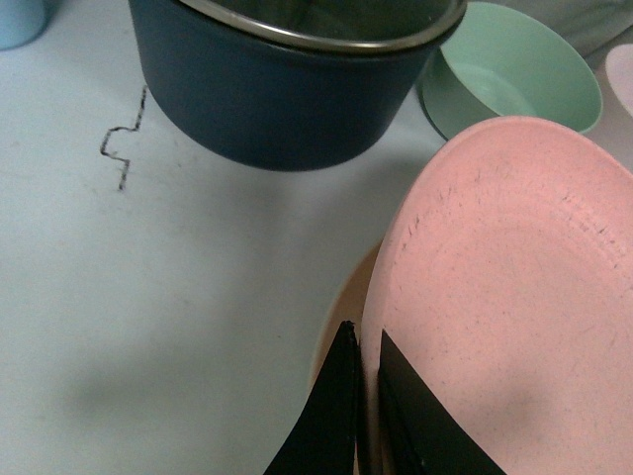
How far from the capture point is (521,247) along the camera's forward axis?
164mm

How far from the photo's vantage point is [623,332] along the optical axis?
17.4cm

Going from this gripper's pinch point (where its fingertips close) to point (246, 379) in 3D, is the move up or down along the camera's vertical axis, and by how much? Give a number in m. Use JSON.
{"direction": "down", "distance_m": 0.035}

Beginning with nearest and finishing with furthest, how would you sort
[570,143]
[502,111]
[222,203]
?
[570,143] < [222,203] < [502,111]

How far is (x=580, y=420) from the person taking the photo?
146 mm

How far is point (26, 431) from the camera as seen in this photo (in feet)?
0.454

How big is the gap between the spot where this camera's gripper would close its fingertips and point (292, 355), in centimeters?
7.8

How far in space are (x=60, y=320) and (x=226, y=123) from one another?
0.365 feet

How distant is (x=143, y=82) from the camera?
0.741ft

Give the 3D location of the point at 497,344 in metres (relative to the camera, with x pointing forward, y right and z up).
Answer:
(0.139, 0.064, -0.036)

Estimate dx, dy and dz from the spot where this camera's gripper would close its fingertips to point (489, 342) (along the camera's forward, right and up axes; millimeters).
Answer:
(36, 52, -13)

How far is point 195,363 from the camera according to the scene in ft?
0.532

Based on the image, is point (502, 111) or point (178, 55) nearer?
point (178, 55)

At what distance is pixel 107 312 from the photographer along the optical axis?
16.4 cm

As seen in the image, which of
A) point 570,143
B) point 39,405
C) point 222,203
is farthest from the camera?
point 222,203

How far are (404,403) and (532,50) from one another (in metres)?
0.309

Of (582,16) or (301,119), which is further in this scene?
(582,16)

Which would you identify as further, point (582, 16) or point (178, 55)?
point (582, 16)

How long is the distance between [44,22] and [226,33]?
152 millimetres

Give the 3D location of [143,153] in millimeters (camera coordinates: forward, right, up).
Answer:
(204, -89, 47)

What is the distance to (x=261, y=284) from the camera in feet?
0.609

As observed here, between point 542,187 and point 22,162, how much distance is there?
0.787 feet

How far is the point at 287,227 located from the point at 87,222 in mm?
93

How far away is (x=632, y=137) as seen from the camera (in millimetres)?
264

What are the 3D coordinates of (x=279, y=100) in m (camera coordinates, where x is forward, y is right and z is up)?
(0.167, -0.016, 0.061)

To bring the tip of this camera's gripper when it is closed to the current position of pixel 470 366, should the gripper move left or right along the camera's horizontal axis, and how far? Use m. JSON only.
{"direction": "right", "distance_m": 0.042}

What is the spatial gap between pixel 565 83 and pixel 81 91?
1.016ft
